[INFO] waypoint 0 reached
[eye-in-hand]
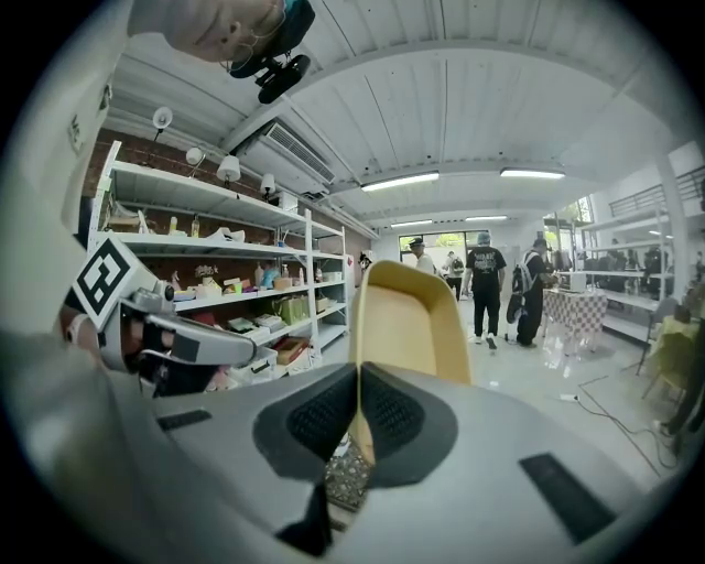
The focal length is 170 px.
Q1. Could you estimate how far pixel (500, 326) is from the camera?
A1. 2.48 m

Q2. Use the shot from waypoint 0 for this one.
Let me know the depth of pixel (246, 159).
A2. 1.50 m

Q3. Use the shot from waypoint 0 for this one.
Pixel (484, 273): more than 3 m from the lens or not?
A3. no

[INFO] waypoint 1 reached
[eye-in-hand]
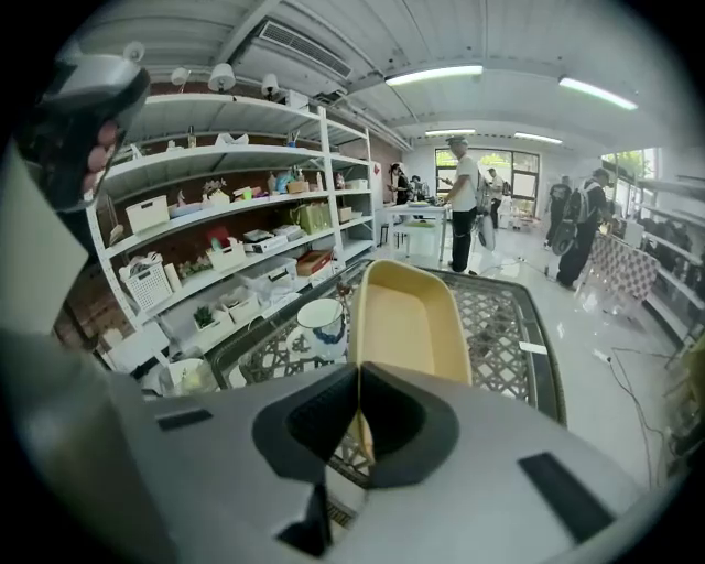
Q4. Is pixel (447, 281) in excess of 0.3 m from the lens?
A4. yes

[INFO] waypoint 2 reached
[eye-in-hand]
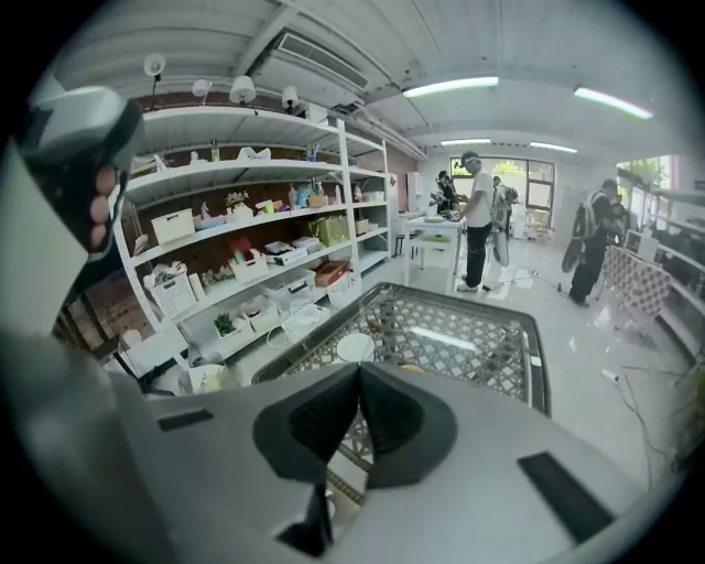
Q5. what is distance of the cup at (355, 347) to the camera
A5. 0.31 m

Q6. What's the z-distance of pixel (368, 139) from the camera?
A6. 2.79 m

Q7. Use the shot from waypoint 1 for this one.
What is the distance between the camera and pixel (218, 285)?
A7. 1.33 m

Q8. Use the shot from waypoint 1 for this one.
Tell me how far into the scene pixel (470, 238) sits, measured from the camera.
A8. 1.53 m

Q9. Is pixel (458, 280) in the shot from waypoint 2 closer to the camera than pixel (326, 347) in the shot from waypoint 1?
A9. no

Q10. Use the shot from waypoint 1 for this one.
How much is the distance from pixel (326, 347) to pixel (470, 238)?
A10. 1.86 m

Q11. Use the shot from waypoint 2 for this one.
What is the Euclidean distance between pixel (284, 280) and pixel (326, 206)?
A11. 0.85 m

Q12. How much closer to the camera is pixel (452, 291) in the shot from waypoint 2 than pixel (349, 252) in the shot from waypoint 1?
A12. 0.52 m

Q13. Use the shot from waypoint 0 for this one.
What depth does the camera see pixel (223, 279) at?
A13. 1.53 m

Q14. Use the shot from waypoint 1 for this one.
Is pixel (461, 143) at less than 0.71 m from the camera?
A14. no

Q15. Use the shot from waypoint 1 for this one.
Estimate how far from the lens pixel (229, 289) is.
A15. 1.39 m

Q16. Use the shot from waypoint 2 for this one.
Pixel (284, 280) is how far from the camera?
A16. 1.61 m

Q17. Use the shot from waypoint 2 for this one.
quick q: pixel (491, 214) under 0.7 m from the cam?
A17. no

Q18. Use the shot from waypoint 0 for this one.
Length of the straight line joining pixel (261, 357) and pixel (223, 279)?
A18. 0.98 m

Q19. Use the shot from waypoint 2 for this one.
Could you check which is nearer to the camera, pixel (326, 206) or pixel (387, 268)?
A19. pixel (326, 206)

